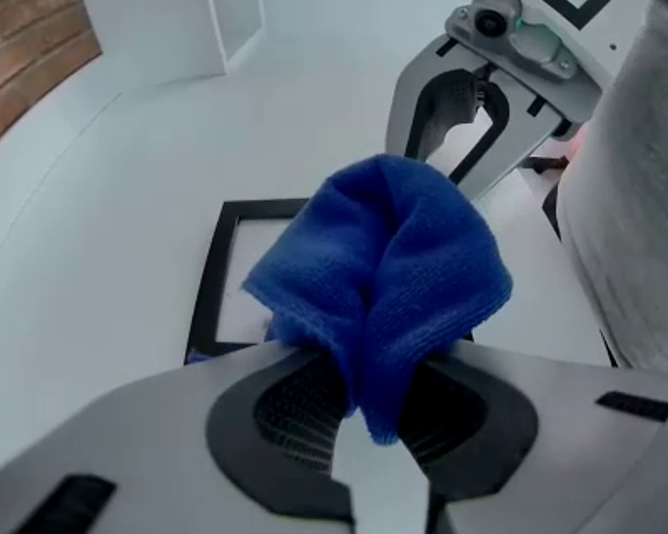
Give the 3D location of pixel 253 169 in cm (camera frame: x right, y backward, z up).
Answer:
(-7.2, -20.3, 8.2)

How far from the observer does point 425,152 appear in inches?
5.71

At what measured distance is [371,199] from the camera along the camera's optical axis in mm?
105

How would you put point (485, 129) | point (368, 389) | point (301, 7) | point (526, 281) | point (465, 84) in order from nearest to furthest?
point (368, 389) < point (465, 84) < point (526, 281) < point (485, 129) < point (301, 7)

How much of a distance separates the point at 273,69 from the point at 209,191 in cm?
27.4

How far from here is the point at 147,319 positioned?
0.481ft

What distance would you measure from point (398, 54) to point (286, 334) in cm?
50.2

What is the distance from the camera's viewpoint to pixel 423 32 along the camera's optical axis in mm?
556

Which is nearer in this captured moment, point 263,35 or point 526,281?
point 526,281

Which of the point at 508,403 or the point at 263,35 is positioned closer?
the point at 508,403

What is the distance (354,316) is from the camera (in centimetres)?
9.2

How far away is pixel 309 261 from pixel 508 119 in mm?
132

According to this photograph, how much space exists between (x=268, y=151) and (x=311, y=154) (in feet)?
0.14

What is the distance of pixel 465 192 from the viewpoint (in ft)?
0.41

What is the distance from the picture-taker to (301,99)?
0.852 feet

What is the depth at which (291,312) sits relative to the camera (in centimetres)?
9.5

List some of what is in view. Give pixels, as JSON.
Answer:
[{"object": "blue cloth", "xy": [384, 266]}]

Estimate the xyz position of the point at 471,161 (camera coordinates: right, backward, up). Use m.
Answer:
(0.078, -0.120, 0.057)
